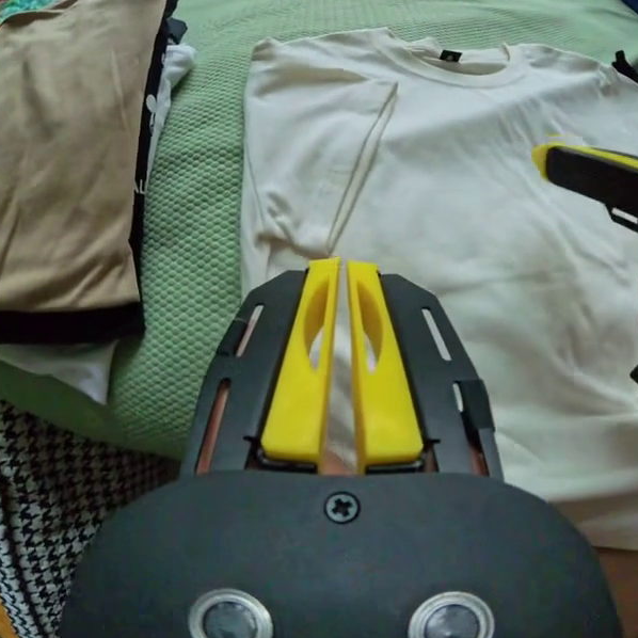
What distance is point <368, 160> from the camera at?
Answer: 22.4 centimeters.
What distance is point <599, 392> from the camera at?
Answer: 18.2 centimeters.
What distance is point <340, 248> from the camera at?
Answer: 22.3 centimeters.
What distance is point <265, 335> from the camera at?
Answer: 9.1 centimeters.
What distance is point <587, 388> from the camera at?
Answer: 18.4 centimeters.
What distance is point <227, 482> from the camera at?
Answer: 5.6 centimeters.
